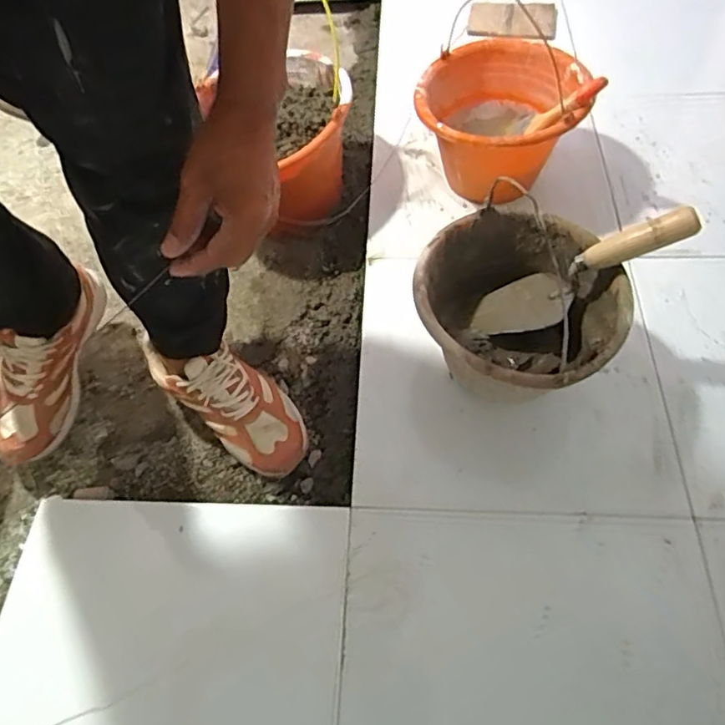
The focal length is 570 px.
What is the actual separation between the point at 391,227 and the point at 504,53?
1.096 feet

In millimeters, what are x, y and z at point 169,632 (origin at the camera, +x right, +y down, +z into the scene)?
(-224, 313, 661)

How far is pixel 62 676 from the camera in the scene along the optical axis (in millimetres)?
629

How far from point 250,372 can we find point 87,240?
51.1 cm

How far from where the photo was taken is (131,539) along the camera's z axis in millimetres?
711

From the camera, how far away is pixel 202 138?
1.414 ft

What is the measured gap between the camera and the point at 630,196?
946 millimetres

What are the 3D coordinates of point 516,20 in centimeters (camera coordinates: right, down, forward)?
(32.8, -72.9, 121.3)

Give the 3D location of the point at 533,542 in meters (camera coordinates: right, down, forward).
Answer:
(0.198, 0.209, 0.664)

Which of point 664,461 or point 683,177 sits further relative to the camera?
point 683,177

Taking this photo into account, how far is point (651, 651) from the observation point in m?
0.607

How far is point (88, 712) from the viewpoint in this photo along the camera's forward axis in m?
0.610

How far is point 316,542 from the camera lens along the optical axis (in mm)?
686

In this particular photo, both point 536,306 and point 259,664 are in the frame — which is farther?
point 536,306

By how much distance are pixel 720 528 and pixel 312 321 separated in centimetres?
60.5

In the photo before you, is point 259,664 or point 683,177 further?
point 683,177

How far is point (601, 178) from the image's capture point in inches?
38.56

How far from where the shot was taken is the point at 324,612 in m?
0.650

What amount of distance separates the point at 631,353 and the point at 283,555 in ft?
1.763

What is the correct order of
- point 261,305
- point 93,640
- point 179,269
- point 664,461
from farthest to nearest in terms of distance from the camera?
point 261,305 > point 664,461 > point 93,640 > point 179,269

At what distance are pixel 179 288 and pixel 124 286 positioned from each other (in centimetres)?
6.7

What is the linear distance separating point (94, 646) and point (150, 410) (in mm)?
330

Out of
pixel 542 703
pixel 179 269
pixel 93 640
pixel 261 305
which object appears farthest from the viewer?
pixel 261 305
